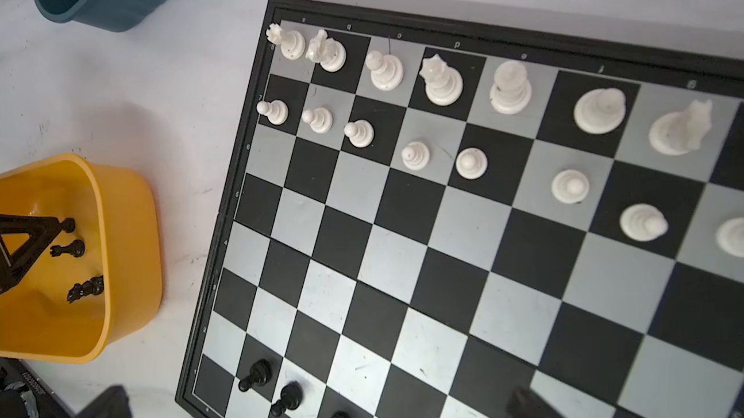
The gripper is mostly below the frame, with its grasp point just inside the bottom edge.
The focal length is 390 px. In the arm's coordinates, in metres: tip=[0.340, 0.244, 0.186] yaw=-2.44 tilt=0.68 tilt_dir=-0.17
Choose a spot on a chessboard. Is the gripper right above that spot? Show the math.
Chessboard: at (407, 286)
Spot straight below the gripper: (430, 286)
Error right in the image ≈ -0.013 m
Error up in the image ≈ 0.000 m
Image right, in the arm's axes = (cos(yaw), sin(yaw)) = (cos(-2.44), sin(-2.44)) = (-0.764, -0.645)
Image up, in the arm's axes = (-sin(yaw), cos(yaw)) = (0.645, -0.764)
Move = error right · image right + error up · image up = -0.013 · (-0.764, -0.645) + 0.000 · (0.645, -0.764) = (0.010, 0.008) m
Goal = tip + move = (0.340, 0.244) + (0.010, 0.008) = (0.350, 0.252) m
Distance to move = √(0.010² + 0.008²) = 0.013 m
Lined up (within 0.02 m)? 0.013 < 0.02, so yes
